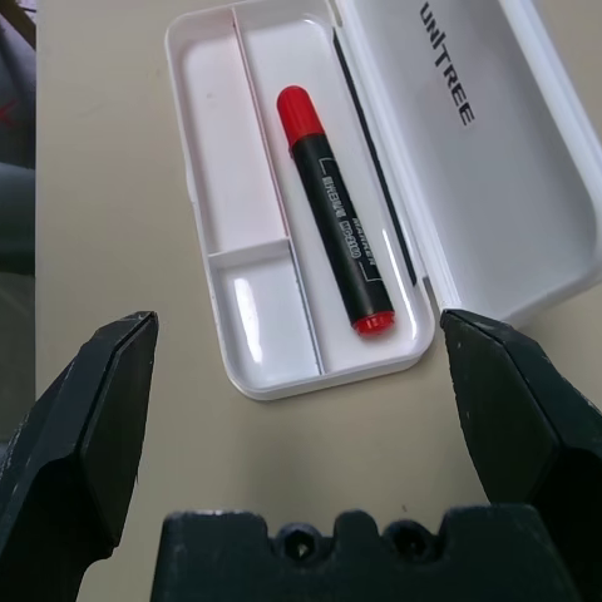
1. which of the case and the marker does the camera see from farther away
Seen from the camera, of the case and the marker the further one is the case.
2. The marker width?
Measured across, the marker comes to 1.7 cm.
